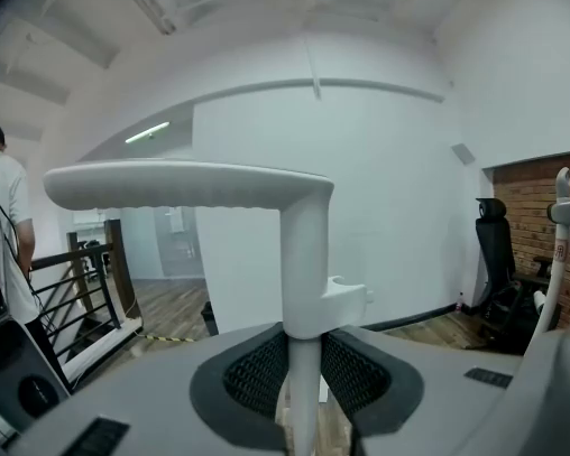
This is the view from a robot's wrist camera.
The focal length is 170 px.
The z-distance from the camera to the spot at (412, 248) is 1.11 metres.
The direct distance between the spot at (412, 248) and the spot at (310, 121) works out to 1.25 metres.
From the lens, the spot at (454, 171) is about 1.03 metres away.
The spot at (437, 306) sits 1.12 metres from the camera.
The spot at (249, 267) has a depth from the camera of 1.25 metres.
